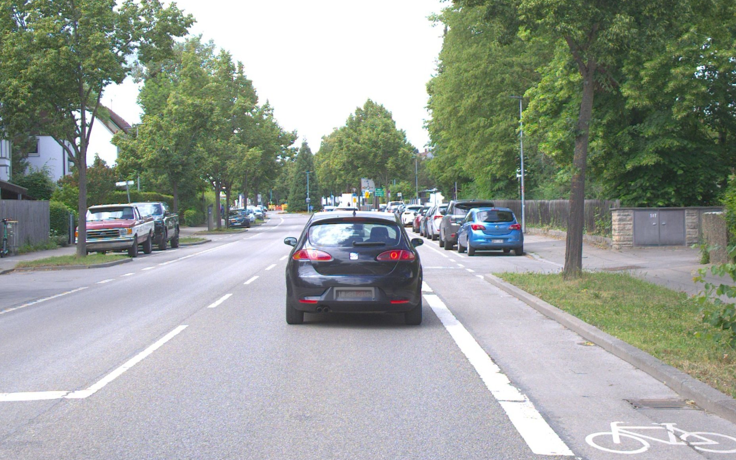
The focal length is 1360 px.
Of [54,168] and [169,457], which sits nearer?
[169,457]

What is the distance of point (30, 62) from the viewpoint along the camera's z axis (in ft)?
129

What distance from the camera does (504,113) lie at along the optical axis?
6612 cm

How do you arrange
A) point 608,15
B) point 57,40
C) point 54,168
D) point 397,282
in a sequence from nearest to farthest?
point 397,282 < point 608,15 < point 57,40 < point 54,168

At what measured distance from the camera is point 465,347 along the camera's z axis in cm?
1470

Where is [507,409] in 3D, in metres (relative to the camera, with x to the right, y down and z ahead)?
(1.06, 1.35, 10.26)

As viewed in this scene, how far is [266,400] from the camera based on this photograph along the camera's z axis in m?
10.6

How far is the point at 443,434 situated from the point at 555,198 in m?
48.1

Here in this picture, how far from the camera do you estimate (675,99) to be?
134ft

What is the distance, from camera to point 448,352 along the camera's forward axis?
14266mm

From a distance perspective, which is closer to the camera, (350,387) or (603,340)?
(350,387)

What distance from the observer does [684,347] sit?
45.3 ft

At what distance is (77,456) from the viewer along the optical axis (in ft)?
26.9

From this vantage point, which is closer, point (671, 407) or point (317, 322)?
point (671, 407)

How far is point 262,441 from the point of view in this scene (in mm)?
8815

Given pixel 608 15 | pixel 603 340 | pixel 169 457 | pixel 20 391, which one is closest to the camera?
pixel 169 457

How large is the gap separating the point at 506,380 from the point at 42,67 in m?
30.0

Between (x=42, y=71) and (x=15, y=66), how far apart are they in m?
1.05

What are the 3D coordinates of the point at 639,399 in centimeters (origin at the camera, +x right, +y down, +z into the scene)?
(218, 135, 1094)

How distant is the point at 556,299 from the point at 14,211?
29.6 m

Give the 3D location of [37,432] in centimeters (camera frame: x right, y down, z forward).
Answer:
(-219, 134, 901)

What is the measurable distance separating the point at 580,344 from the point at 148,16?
29.4 metres

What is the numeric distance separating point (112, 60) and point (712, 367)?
30.0 m
